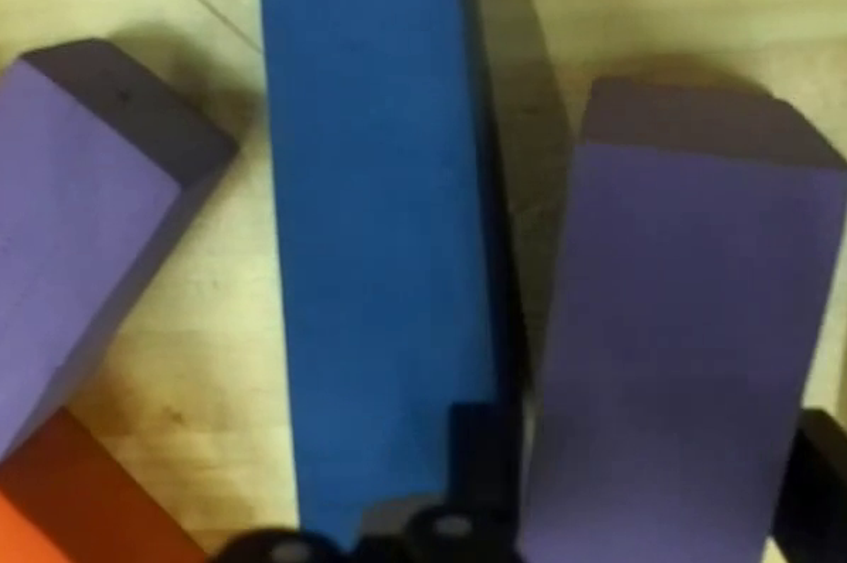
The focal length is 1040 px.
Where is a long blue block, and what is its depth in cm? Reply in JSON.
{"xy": [393, 244], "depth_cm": 17.7}
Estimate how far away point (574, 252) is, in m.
0.143
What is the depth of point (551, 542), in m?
0.158
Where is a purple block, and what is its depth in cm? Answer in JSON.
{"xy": [708, 194], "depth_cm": 13.8}
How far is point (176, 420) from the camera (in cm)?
24.8
